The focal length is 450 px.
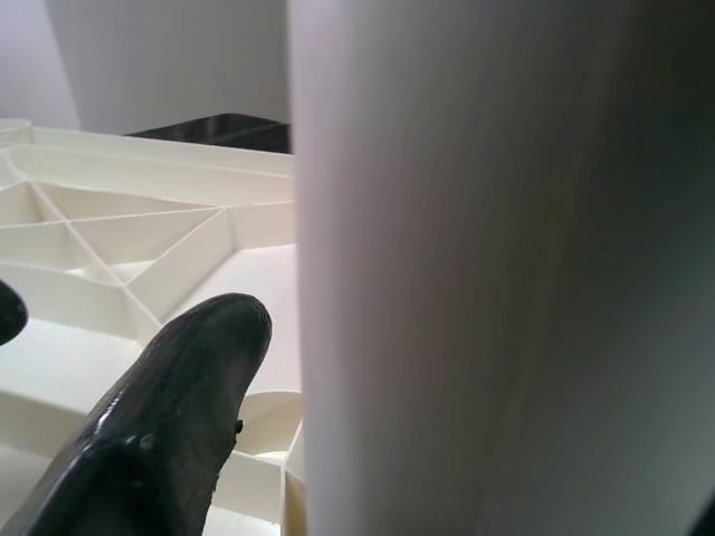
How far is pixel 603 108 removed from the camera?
0.252 feet

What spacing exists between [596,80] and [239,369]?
79 mm

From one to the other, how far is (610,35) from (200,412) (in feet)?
0.29

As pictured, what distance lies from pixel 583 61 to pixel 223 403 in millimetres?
83

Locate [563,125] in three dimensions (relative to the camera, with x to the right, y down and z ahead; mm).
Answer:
(37, -24, 80)

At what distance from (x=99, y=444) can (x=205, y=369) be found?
1.7 cm

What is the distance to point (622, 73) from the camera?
7.5 centimetres

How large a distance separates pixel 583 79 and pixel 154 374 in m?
0.08

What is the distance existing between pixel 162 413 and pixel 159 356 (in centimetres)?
1.1

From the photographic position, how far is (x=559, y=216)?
3.25 inches

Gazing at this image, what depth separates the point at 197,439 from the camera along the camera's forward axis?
63 millimetres

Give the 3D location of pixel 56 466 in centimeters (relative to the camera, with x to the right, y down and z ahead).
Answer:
(-3.9, 2.7, 5.9)

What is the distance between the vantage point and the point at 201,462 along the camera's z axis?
0.06 m

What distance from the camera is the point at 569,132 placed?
0.08 metres

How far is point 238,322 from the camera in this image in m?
0.09

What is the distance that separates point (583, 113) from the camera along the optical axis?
3.07 inches

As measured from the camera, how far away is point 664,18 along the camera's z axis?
7.3 cm

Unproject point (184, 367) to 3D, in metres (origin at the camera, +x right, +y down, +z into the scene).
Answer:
(-0.025, 0.016, 0.067)
